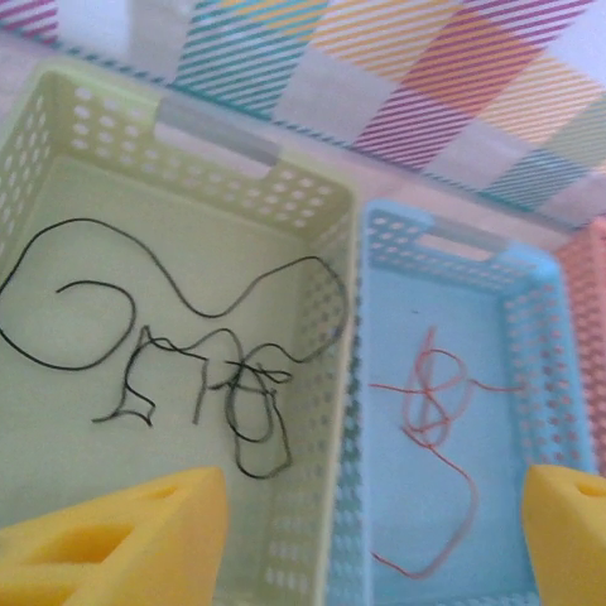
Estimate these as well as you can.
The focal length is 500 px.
1. Before approaching the green basket seen at x=81, y=150, how far must I move horizontally and vertically to be lined up, in cm? Format: JSON Count right and down as positive.
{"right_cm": -19.8, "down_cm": -2.0}
2. Which way should I jog the tool to line it up with the blue basket seen at x=496, y=309, left or right? Format: JSON
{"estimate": "right"}
3. Ignoring left-right and up-down, how far ahead of the fingers along the gripper's pointing direction is the blue basket seen at x=496, y=309, in cm? Format: JSON
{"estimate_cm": 38.1}
4. The green basket seen at x=81, y=150 is how far from the camera, in cm? Format: JSON
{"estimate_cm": 33.6}
